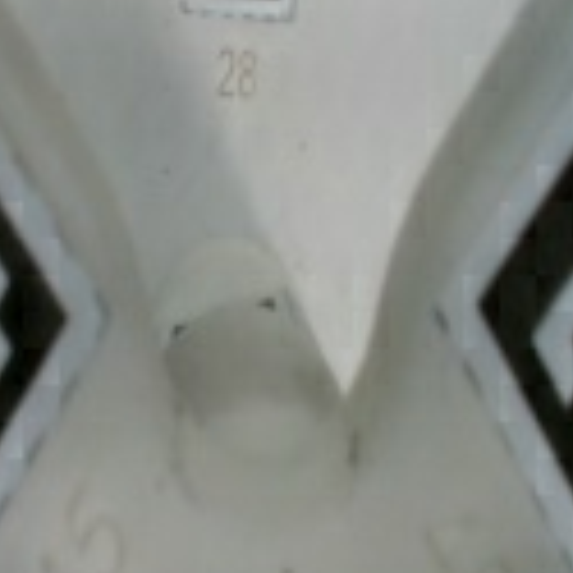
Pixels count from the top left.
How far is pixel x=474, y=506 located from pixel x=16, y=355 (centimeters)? Close to 4.1 centimeters.
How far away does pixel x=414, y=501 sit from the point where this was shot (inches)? Close to 2.6 inches.
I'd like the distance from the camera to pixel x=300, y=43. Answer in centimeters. That's 17.3 centimeters.
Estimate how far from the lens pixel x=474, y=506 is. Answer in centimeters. Roughly 6.7 centimeters.
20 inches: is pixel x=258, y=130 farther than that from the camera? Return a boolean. false
